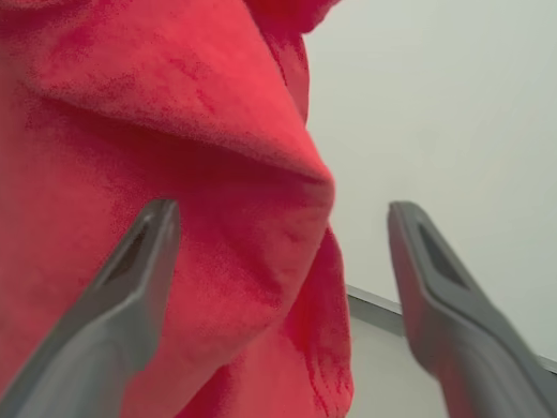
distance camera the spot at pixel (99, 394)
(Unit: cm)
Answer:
Approx. 7 cm.
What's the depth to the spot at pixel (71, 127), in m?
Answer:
Approx. 0.11 m.
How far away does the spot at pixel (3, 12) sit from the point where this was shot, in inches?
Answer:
Approx. 3 in.
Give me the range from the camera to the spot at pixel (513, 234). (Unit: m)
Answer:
Approx. 0.79 m.
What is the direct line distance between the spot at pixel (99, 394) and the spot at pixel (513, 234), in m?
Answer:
Approx. 0.80 m.
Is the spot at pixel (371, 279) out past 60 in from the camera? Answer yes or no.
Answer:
No.
